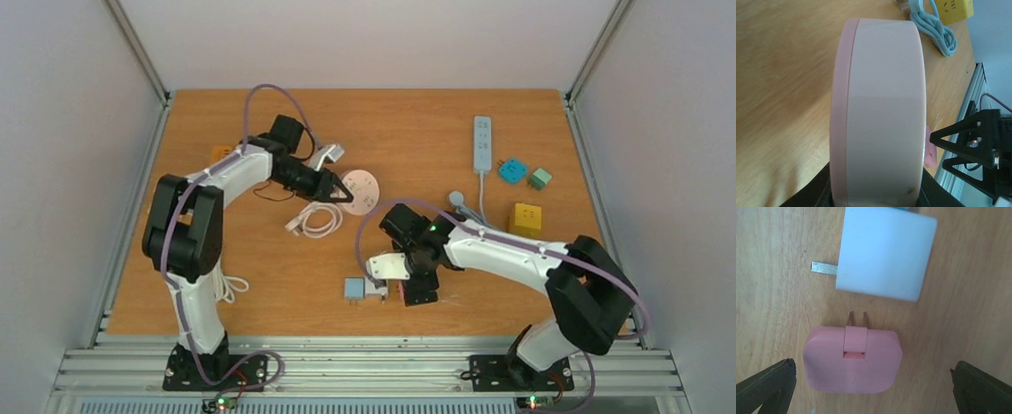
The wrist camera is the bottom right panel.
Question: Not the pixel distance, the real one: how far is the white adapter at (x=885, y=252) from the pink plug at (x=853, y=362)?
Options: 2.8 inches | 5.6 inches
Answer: 2.8 inches

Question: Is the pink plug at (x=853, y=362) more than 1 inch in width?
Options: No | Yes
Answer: Yes

